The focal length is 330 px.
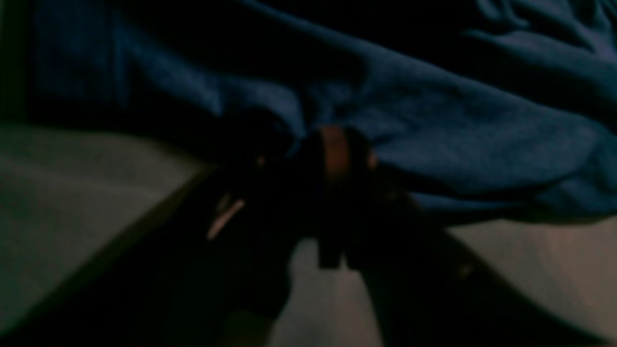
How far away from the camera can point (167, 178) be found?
0.322 feet

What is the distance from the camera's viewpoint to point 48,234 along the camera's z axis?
3.38 inches

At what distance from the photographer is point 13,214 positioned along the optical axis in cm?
8.3

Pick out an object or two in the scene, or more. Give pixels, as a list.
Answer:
- t-shirt (460, 124)

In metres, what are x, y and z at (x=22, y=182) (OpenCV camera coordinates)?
(-0.074, 0.002, 0.085)

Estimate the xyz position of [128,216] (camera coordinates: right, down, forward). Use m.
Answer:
(-0.052, 0.012, 0.095)

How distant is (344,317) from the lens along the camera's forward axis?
124 millimetres

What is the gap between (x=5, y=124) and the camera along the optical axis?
84 mm

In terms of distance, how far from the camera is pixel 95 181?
0.093 m

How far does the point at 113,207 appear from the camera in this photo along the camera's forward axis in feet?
0.309

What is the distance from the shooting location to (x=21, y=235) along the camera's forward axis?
83mm

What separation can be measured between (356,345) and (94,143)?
0.112 metres
